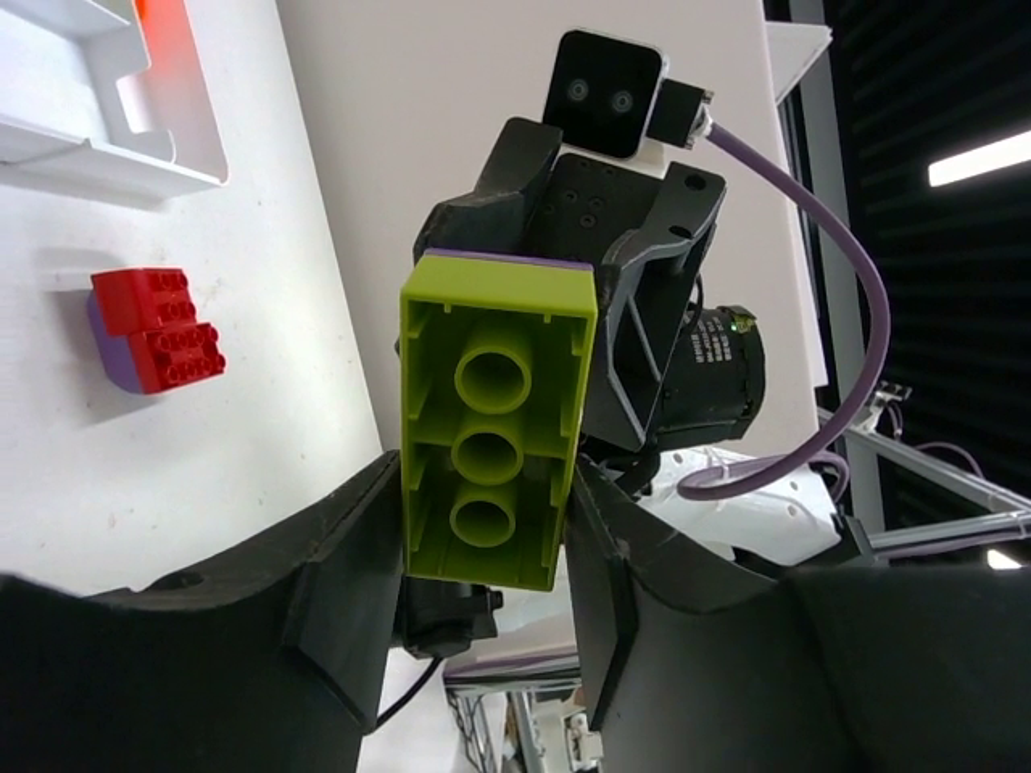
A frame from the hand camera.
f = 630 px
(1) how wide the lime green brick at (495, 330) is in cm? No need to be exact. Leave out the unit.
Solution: 3
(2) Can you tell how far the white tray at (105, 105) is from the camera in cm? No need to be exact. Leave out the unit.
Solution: 36
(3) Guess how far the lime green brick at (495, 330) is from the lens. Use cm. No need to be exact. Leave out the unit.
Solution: 12
